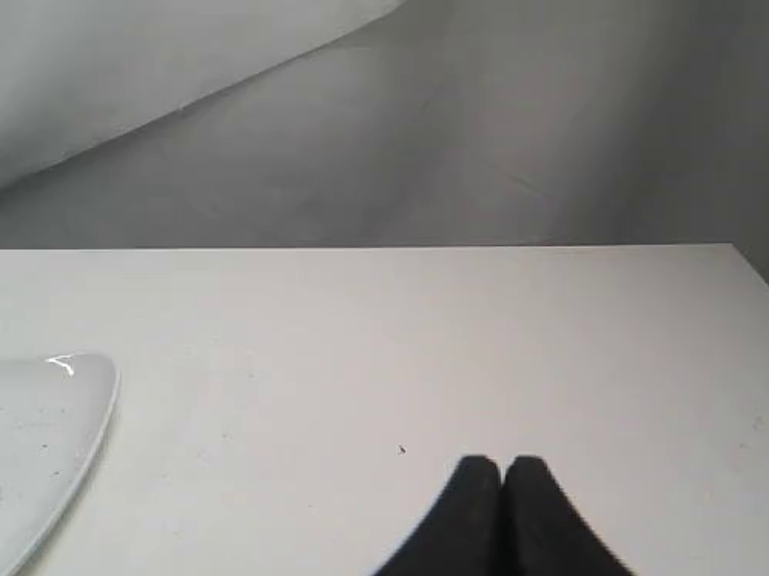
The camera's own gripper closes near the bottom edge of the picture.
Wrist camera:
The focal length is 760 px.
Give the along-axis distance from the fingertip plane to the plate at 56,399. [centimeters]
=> Roughly 31.6 centimeters ahead of the tips.
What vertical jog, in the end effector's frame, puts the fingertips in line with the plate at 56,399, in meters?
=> Move the gripper 0.119 meters down.
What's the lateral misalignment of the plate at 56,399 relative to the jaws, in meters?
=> Probably 0.256 meters to the left.
